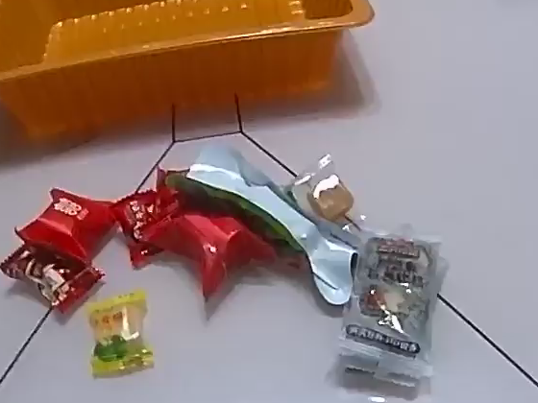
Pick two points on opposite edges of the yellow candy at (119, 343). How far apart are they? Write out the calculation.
Actual size ≈ 4.2 cm
Endpoints: (114, 296), (123, 374)
Size in the image = √((123 - 114)² + (374 - 296)²) = 79 px
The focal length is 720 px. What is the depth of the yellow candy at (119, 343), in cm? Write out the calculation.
Depth = focal length · actual size / size in the image = 720 · 4.2 / 79 = 38.3 cm
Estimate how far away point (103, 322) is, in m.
0.37
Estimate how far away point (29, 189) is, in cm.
46.5
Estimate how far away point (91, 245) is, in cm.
40.9
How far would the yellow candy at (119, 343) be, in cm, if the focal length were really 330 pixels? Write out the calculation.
Depth = focal length · actual size / size in the image = 330 · 4.2 / 79 = 17.5 cm
